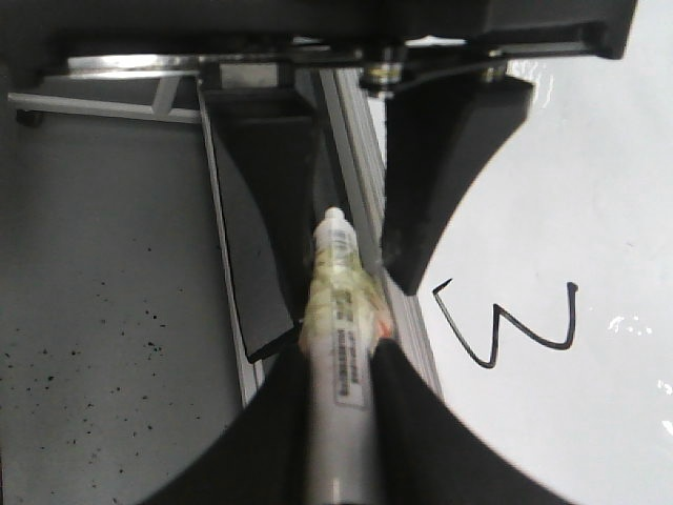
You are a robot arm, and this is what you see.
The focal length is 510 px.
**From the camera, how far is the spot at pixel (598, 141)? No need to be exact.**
29 centimetres

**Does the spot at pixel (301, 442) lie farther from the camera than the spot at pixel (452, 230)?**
no

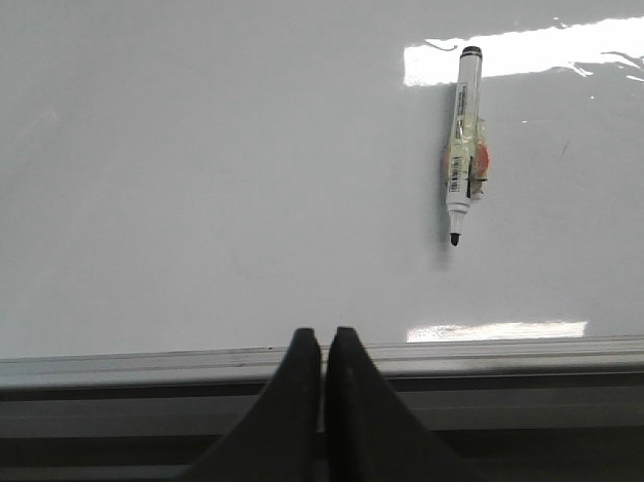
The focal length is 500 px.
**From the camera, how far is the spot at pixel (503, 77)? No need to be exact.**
36 centimetres

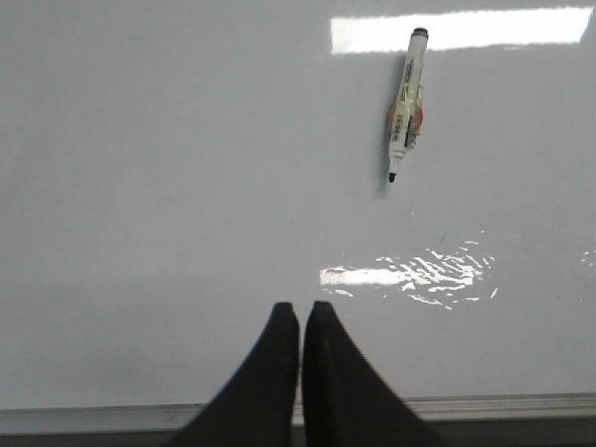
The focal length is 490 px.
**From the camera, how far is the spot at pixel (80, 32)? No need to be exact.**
43 centimetres

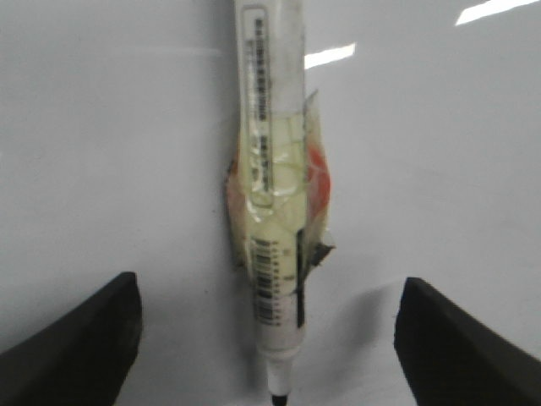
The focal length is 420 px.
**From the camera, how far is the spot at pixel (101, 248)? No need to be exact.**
12 centimetres

